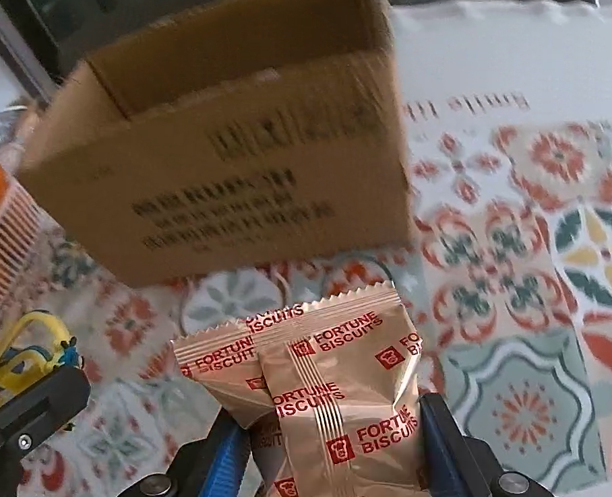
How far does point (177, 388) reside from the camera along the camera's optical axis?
0.272m

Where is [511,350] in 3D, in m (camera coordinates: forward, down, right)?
(0.226, 0.060, 0.126)

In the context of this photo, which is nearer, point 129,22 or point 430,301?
point 430,301

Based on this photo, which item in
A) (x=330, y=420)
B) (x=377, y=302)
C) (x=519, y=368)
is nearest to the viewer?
(x=330, y=420)

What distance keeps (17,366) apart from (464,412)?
23.5 cm

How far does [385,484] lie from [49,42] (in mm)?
1902

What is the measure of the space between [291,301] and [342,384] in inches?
7.48

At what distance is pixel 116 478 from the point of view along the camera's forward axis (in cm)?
24.3

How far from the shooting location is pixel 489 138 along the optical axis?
0.330 meters

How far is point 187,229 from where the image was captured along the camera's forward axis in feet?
0.875

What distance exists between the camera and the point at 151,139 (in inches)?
7.93

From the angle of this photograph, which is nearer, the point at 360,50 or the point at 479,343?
the point at 479,343

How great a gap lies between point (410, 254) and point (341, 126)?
0.392 feet

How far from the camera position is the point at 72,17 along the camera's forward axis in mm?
1285

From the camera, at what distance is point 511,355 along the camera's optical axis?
0.737 feet

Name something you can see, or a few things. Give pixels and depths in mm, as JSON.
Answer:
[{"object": "biscuit packet", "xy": [336, 427], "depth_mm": 90}]

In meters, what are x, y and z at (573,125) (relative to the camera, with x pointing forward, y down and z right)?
(0.317, -0.123, 0.245)

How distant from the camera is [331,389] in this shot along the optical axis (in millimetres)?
96
